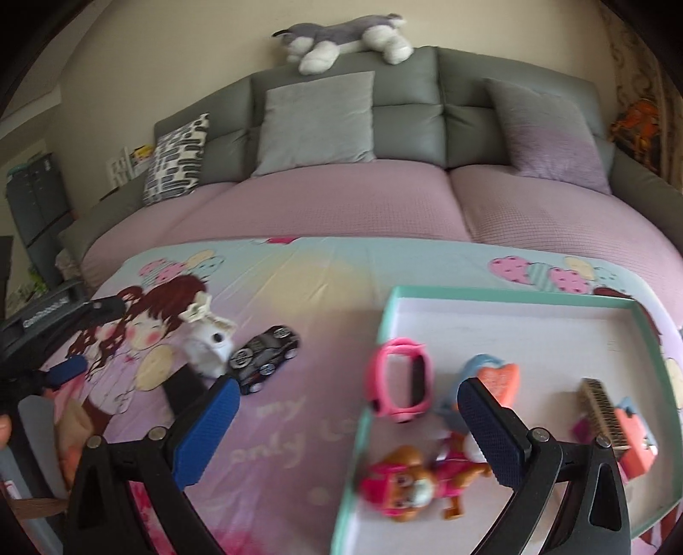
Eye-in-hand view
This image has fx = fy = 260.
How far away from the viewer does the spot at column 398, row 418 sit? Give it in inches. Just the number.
5.8
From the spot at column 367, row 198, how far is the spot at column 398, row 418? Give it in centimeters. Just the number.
43.4
